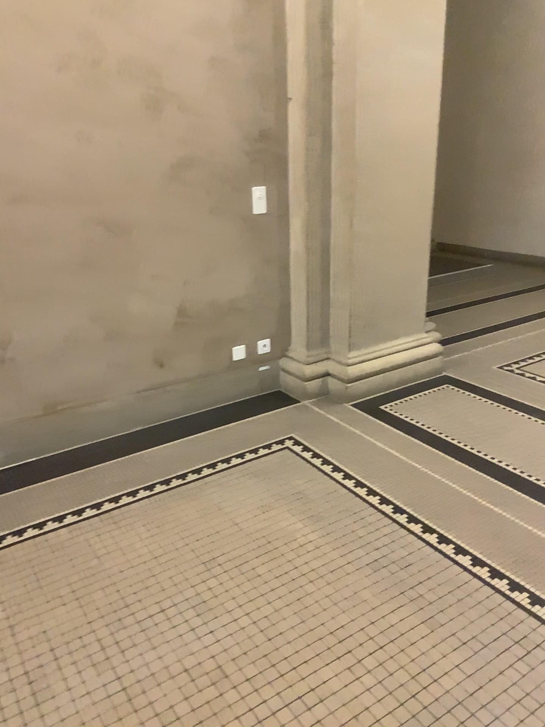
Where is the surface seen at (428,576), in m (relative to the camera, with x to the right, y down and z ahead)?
(0.55, 0.78, 2.12)

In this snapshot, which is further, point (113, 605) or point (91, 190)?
point (91, 190)

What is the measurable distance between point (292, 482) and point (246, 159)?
1741 mm

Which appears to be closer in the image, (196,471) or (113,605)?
(113,605)

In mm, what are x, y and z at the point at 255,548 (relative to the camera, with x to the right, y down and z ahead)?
(-61, 735, 2301)

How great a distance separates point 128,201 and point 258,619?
6.62ft

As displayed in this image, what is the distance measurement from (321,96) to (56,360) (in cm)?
194

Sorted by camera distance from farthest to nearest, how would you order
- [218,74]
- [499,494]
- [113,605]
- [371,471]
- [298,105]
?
[298,105]
[218,74]
[371,471]
[499,494]
[113,605]

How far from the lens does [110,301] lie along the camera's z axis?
3062mm

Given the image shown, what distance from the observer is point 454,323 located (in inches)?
192

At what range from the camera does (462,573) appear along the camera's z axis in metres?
2.13

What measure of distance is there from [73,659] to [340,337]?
7.35 ft

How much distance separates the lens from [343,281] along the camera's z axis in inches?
135

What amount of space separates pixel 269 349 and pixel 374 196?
1.09 m

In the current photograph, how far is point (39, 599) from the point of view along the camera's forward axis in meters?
2.07

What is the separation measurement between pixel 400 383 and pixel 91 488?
1.97m

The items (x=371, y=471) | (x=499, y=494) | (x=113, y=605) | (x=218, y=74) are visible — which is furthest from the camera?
(x=218, y=74)

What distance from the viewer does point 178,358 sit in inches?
133

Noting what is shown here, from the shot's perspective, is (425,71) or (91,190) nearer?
(91,190)

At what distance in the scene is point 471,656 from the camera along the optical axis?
1.80 metres

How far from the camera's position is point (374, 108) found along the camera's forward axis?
322cm

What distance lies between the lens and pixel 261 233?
3.45m

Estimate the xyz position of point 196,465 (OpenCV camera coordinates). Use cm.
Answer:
(-36, 53, 291)
